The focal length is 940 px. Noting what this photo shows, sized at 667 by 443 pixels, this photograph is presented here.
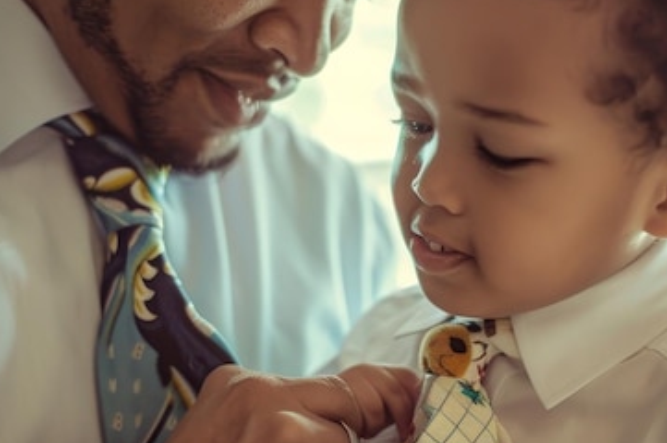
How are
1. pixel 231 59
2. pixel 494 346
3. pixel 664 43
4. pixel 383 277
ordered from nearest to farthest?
pixel 664 43, pixel 494 346, pixel 231 59, pixel 383 277

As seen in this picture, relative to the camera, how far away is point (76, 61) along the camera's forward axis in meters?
1.15

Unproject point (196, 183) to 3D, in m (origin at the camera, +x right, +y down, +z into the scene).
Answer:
(-0.19, -0.05, 1.28)

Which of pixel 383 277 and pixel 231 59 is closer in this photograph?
pixel 231 59

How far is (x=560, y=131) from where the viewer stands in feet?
2.58

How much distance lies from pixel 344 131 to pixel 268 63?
1.62 metres

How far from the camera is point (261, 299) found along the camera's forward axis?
1.26m

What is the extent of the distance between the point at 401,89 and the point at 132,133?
41cm

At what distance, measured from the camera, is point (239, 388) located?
885mm

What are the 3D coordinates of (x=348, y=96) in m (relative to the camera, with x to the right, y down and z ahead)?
(0.04, -0.36, 2.71)

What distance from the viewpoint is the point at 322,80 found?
106 inches

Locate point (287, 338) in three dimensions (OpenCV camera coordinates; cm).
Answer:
(-6, 16, 127)

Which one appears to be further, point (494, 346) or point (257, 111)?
point (257, 111)

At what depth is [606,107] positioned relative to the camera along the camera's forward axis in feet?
2.58

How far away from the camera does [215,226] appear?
1.25 m

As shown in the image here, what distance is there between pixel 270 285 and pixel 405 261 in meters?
1.34

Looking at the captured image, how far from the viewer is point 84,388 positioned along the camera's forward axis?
0.99 meters

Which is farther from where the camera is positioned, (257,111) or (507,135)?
(257,111)

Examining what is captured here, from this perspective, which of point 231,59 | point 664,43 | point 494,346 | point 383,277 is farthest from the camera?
point 383,277

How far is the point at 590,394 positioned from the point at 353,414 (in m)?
0.23

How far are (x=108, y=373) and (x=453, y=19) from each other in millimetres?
508

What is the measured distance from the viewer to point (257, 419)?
0.86 m

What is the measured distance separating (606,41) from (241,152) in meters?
0.69
